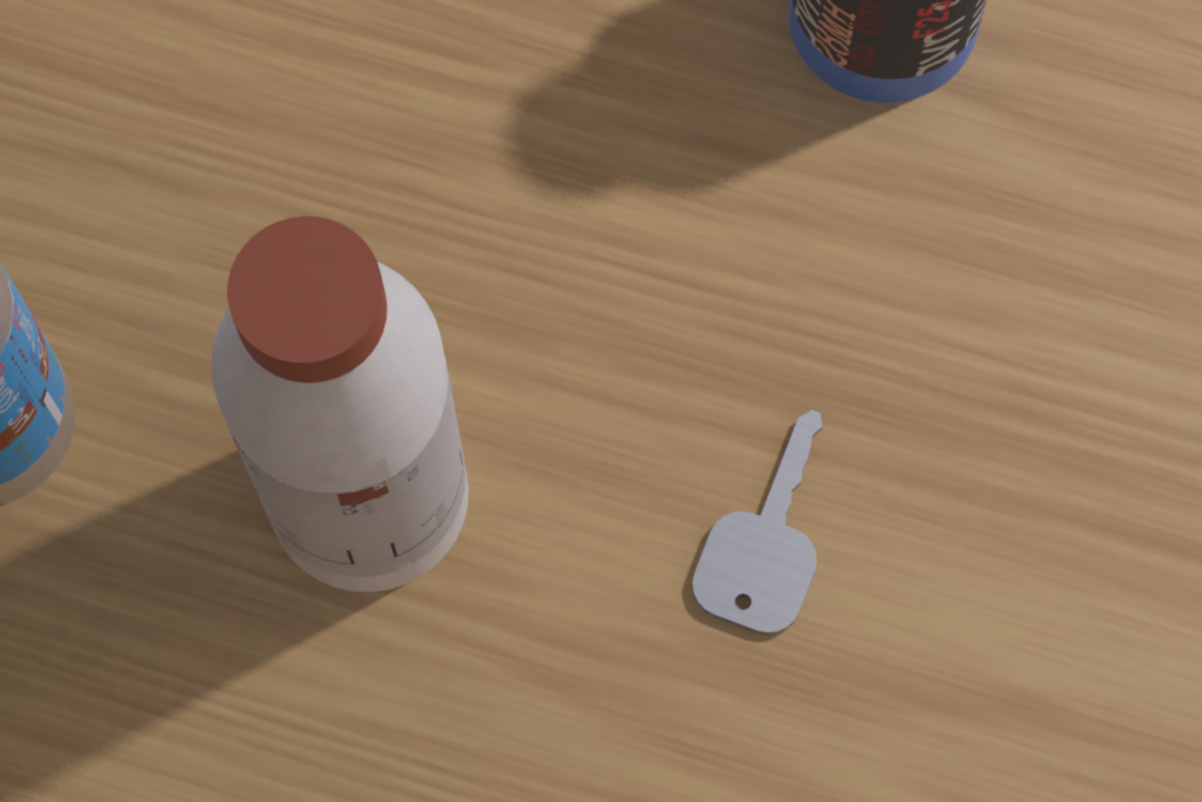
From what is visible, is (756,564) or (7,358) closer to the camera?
(7,358)

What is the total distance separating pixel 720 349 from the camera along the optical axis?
2.395 feet

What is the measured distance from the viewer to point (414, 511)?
66.2 centimetres

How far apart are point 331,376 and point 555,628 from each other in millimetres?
146

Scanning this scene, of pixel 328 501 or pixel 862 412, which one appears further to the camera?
pixel 862 412

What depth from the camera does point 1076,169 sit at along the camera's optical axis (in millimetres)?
743

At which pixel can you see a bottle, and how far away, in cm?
(340, 406), 59.7 cm

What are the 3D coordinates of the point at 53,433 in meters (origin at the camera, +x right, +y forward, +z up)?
(-0.129, 0.707, -0.008)

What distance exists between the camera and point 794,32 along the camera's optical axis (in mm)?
749

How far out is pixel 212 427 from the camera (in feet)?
2.379

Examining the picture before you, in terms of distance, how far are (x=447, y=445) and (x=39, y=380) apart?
0.100 m

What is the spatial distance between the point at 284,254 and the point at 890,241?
207 mm

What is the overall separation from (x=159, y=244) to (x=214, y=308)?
0.022 metres

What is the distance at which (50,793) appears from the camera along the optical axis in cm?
69.9

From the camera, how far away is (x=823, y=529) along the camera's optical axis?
0.716m

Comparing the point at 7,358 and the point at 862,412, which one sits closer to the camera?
the point at 7,358

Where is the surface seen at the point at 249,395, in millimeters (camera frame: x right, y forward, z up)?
(-71, 603, 1)

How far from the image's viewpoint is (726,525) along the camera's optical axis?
713 millimetres
